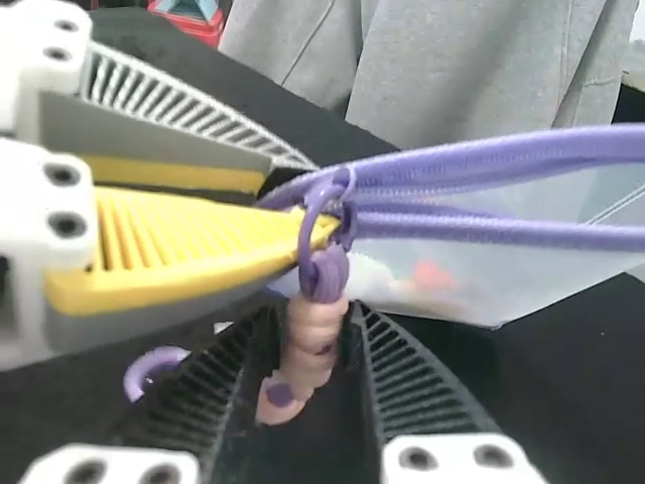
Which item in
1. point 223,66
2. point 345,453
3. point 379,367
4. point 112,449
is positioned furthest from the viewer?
point 223,66

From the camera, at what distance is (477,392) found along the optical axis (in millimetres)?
255

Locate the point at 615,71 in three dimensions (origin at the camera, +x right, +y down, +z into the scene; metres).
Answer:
(0.360, -0.197, 0.553)

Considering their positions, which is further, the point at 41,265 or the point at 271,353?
the point at 271,353

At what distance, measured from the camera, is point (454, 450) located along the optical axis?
0.076 metres

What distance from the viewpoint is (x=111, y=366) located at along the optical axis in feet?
0.762

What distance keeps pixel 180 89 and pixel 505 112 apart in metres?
0.565

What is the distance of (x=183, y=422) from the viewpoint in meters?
0.084

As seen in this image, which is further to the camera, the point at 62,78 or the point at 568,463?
the point at 568,463

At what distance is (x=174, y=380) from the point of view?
9.5 centimetres

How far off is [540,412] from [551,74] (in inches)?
17.41

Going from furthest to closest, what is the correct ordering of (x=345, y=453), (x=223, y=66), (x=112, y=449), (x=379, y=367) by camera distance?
(x=223, y=66) → (x=345, y=453) → (x=379, y=367) → (x=112, y=449)

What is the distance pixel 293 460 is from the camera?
0.214m

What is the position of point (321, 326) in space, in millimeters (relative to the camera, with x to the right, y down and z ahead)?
(1, 24, 121)

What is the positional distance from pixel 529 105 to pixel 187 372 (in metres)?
0.594

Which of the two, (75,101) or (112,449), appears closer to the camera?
(112,449)

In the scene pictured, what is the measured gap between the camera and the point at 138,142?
0.118 metres

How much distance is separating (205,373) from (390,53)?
60.1 centimetres

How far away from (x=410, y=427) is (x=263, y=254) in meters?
0.048

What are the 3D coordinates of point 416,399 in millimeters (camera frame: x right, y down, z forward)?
(20, 33, 91)

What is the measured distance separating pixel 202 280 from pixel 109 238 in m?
0.019

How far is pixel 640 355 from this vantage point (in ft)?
0.971

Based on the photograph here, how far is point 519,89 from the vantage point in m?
0.576
